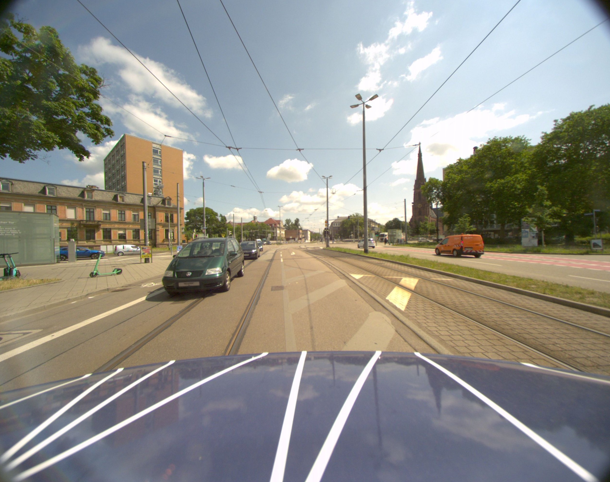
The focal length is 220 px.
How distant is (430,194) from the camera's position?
170 ft

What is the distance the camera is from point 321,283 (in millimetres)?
8269

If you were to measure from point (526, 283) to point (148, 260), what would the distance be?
20.7 m

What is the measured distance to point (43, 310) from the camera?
5671 millimetres

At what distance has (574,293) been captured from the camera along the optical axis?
586 centimetres

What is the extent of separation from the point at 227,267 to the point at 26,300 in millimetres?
6115

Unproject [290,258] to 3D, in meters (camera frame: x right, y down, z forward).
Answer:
(-1.29, 1.58, 20.13)

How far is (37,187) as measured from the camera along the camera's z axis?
42.2m

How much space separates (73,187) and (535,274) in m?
70.9

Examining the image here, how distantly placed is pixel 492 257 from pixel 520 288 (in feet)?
50.8

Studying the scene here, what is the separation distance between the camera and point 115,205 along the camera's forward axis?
4959 centimetres

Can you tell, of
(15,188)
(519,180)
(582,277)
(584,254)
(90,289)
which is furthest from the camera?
(15,188)

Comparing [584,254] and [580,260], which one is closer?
[580,260]

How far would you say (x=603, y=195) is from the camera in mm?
28057

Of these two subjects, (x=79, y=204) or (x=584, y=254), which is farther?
(x=79, y=204)

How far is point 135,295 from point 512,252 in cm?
3076

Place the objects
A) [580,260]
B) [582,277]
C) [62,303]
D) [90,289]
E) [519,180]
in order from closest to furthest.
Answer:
[62,303] → [90,289] → [582,277] → [580,260] → [519,180]

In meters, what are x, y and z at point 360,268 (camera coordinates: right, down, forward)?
(3.12, 1.53, 12.31)

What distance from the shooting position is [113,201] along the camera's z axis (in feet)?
162

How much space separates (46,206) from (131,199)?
45.1 feet

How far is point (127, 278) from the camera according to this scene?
34.7 ft

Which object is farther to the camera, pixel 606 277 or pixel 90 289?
pixel 606 277

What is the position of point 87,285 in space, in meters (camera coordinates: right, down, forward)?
(-8.93, 1.82, 9.03)
